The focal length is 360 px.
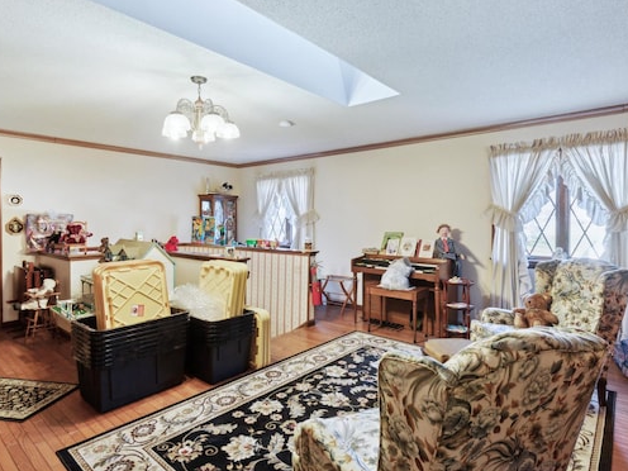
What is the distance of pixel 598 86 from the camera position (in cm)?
299

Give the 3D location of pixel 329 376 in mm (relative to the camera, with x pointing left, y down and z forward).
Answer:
(-113, 1130, 2962)

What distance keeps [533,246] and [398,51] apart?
9.60 feet

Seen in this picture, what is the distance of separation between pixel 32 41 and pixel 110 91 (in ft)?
2.82

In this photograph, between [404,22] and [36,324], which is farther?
[36,324]

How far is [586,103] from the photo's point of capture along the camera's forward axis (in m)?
3.43

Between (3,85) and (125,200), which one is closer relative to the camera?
(3,85)

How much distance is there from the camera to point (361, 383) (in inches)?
113

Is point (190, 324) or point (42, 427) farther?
point (190, 324)

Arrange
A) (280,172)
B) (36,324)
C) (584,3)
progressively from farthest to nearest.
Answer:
(280,172) > (36,324) > (584,3)

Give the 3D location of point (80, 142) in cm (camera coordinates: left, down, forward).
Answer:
(313, -125, 458)

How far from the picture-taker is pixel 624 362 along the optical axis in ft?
10.3

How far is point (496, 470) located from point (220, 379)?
222 cm

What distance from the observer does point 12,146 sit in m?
4.03

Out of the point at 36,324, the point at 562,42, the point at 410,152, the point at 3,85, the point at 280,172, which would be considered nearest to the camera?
the point at 562,42

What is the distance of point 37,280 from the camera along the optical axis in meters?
3.91

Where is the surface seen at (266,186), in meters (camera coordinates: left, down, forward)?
(0.87, -0.87, 6.36)

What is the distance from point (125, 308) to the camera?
238 cm

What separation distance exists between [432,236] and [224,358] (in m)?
3.02

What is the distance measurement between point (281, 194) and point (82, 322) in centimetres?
409

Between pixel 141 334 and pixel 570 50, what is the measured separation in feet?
10.7

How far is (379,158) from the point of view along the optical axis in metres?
5.13

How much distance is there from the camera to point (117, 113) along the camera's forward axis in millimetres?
3405
